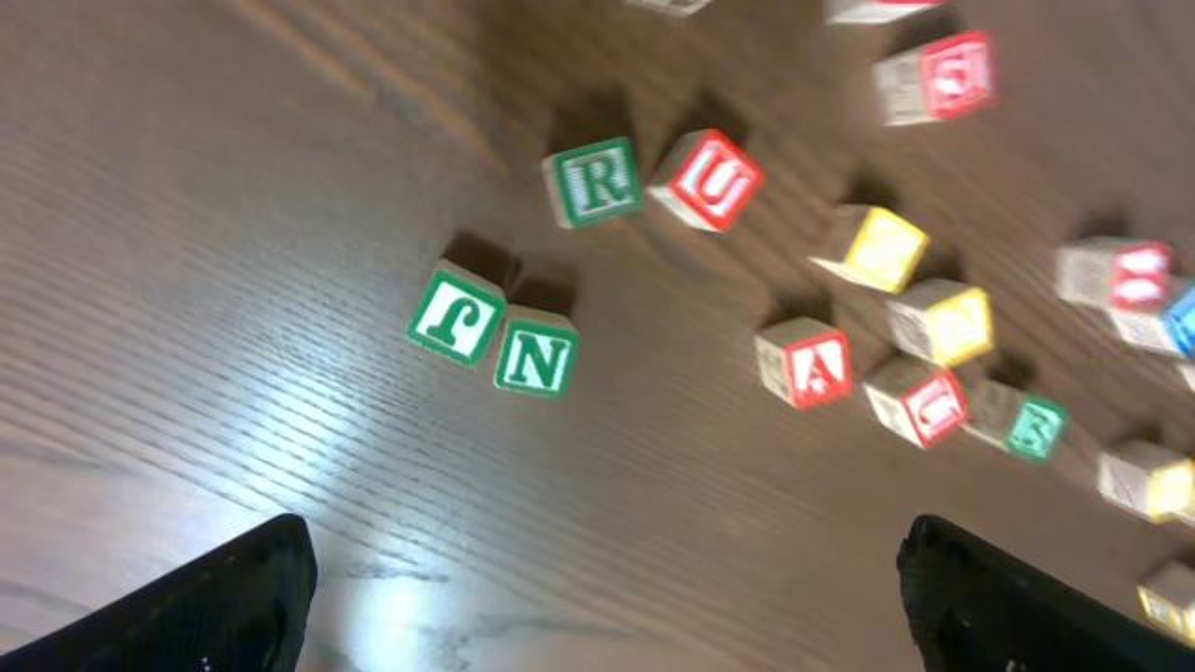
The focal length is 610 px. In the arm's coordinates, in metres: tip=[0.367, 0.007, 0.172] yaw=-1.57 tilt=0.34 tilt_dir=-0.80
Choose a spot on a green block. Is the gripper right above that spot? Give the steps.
Green block: pixel (462, 308)
Going straight down, the gripper lands at: (505, 339)
Error right in the image ≈ -0.016 m
Error up in the image ≈ 0.013 m
Image right, in the arm's axes = (cos(yaw), sin(yaw)) = (cos(-1.57), sin(-1.57)) = (0.001, -1.000)
Image up, in the arm's axes = (-sin(yaw), cos(yaw)) = (1.000, 0.001)
Move = error right × image right + error up × image up = -0.016 × (0.001, -1.000) + 0.013 × (1.000, 0.001) = (0.013, 0.016) m
Goal = tip + move = (0.367, 0.007) + (0.013, 0.016) = (0.380, 0.023) m
Length of the move = √(0.013² + 0.016²) = 0.021 m
Lined up (within 0.02 m)? 0.021 ≥ 0.02, so no
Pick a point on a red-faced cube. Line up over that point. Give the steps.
Red-faced cube: pixel (803, 348)
Going straight down, the gripper lands at: (505, 339)
Error right in the image ≈ 0.130 m
Error up in the image ≈ -0.009 m
Image right, in the arm's axes = (cos(yaw), sin(yaw)) = (cos(-1.57), sin(-1.57)) = (0.001, -1.000)
Image up, in the arm's axes = (-sin(yaw), cos(yaw)) = (1.000, 0.001)
Move = error right × image right + error up × image up = 0.130 × (0.001, -1.000) + (-0.009) × (1.000, 0.001) = (-0.009, -0.130) m
Goal = tip + move = (0.367, 0.007) + (-0.009, -0.130) = (0.358, -0.123) m
Length of the move = √((-0.009)² + (-0.130)²) = 0.130 m
Lined up before moving (within 0.02 m)? 0.130 ≥ 0.02, so no
